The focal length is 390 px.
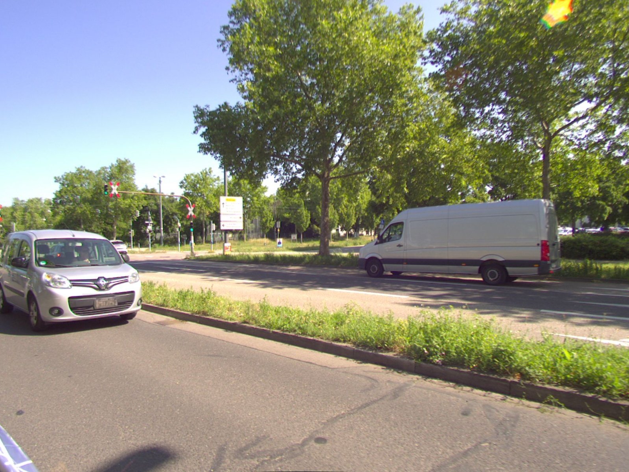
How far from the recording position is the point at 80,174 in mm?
69935

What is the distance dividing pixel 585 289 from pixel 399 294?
6069mm

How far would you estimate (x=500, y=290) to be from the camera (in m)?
12.3

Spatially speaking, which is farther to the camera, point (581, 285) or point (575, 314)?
point (581, 285)

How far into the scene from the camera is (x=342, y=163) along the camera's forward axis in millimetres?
24988

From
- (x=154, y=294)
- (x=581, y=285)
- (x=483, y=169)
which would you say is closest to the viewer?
(x=154, y=294)

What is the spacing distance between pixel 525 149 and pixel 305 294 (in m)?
14.3

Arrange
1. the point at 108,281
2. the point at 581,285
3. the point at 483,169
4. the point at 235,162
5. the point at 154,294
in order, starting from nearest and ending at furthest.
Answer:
the point at 108,281, the point at 154,294, the point at 581,285, the point at 483,169, the point at 235,162

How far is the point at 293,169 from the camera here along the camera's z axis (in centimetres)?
2830

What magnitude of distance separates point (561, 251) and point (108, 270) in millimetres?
11715

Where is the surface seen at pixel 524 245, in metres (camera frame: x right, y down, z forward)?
(6.21, 0.26, 11.81)

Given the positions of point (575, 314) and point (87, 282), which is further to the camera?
point (575, 314)

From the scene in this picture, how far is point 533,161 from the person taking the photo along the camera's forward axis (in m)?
19.6

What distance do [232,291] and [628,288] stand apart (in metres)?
12.7

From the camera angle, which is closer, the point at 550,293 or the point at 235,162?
the point at 550,293

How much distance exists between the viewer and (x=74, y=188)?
68228mm

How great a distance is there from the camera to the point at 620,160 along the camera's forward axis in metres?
15.3

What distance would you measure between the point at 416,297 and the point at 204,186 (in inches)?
2430

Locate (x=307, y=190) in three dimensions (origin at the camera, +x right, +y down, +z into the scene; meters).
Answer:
(-0.48, -2.81, 25.00)

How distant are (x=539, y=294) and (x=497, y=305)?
2.84 m

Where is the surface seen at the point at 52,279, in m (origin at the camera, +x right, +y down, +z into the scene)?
(-4.94, 0.80, 7.22)

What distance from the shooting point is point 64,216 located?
6955cm

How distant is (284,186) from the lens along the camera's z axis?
2892cm
